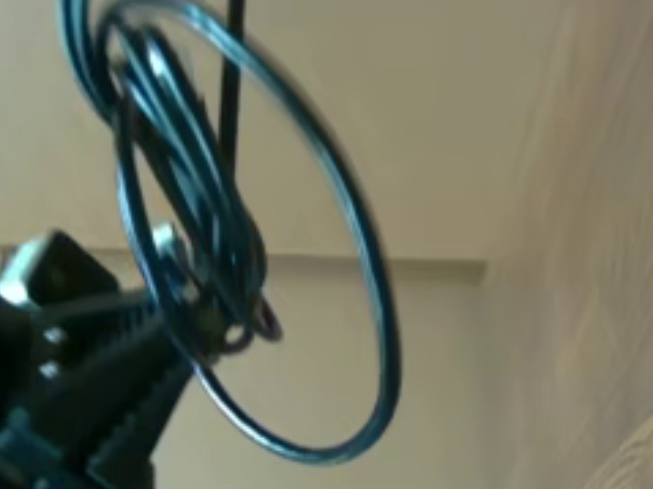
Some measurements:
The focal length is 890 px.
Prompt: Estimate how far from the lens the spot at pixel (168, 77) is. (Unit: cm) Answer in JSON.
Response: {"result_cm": 24.2}

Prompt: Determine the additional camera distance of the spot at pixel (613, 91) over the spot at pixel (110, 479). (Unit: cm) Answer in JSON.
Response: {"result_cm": 30.4}

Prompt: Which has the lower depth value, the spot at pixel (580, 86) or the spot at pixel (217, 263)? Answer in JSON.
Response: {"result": "spot at pixel (217, 263)"}

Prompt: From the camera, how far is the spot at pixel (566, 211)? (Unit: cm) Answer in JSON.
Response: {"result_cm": 71.5}

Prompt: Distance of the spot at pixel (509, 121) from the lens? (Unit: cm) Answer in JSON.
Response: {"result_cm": 88.2}

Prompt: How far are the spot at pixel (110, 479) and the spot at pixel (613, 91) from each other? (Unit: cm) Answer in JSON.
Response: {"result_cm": 44.3}

